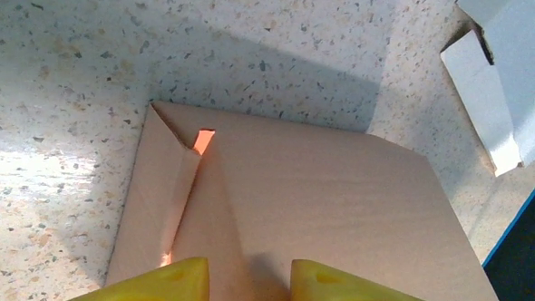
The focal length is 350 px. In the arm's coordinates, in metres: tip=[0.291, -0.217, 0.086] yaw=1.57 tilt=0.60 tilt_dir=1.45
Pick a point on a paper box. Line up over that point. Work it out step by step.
Paper box: pixel (277, 193)
Spot straight below the gripper: (249, 277)
Error right in the image ≈ 0.023 m
Error up in the image ≈ 0.006 m
Image right, in the arm's axes = (cos(yaw), sin(yaw)) = (cos(1.57), sin(1.57)) = (0.001, 1.000)
Image up, in the arm's axes = (-sin(yaw), cos(yaw)) = (-1.000, 0.001)
Move = error right * image right + error up * image up = 0.023 * (0.001, 1.000) + 0.006 * (-1.000, 0.001) = (-0.006, 0.023) m
Goal = tip + move = (0.291, -0.217) + (-0.006, 0.023) = (0.285, -0.194) m
Distance to move = sqrt((-0.006)^2 + 0.023^2) = 0.024 m
Lined up before the move (within 0.02 m)? 0.024 >= 0.02, so no
